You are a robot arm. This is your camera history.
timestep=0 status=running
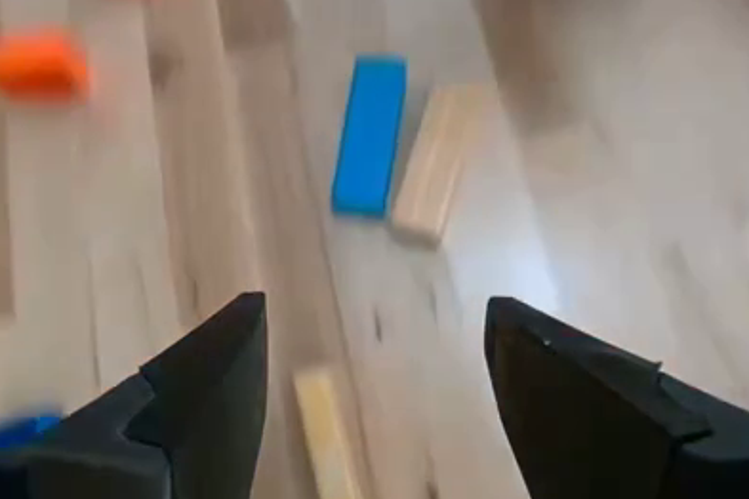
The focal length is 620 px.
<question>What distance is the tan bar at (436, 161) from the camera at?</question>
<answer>Roughly 29.2 cm from the viewpoint.</answer>
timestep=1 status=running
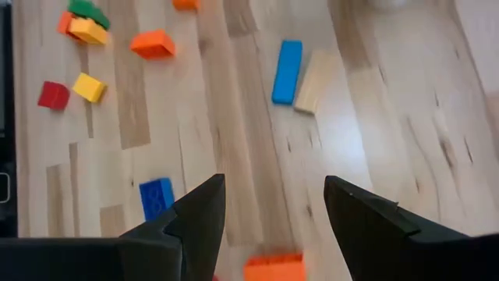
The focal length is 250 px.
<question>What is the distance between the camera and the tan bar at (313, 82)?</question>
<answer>Depth: 30.7 cm.</answer>
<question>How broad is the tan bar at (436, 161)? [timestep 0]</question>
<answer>I'd say 2.3 cm.</answer>
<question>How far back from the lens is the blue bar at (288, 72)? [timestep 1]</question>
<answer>30.3 cm, roughly.</answer>
